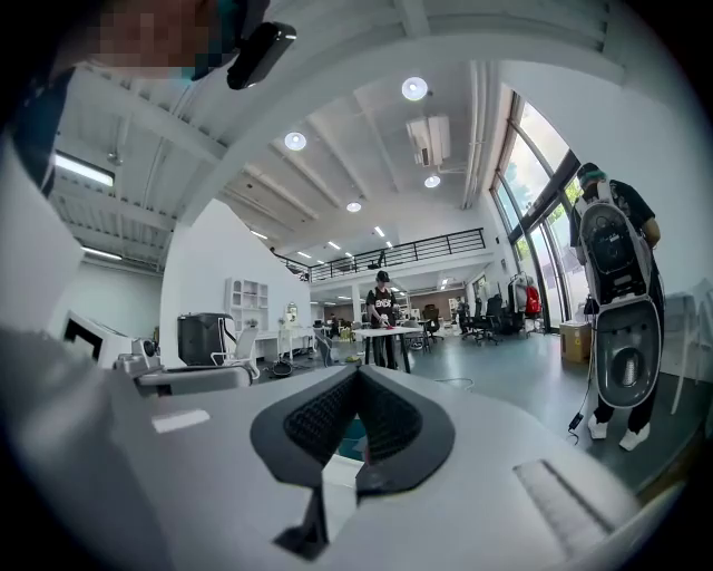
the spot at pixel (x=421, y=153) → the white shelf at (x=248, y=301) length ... 5.22 metres
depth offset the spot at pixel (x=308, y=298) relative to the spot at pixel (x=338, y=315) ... -3.11 metres
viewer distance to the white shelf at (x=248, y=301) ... 3.21 metres
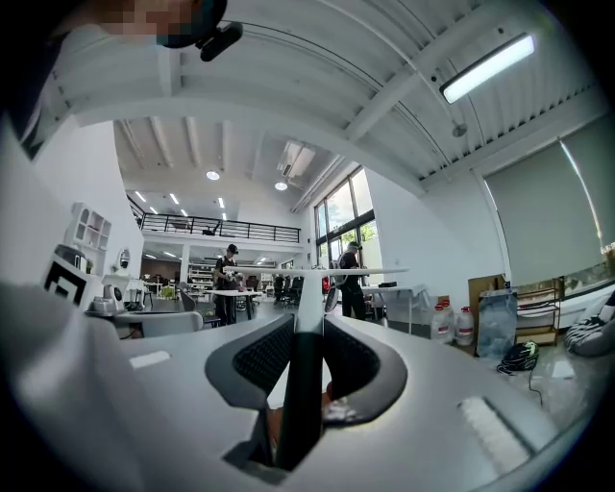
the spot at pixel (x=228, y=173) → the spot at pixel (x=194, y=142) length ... 2.11 metres
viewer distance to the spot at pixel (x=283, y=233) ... 6.92 metres
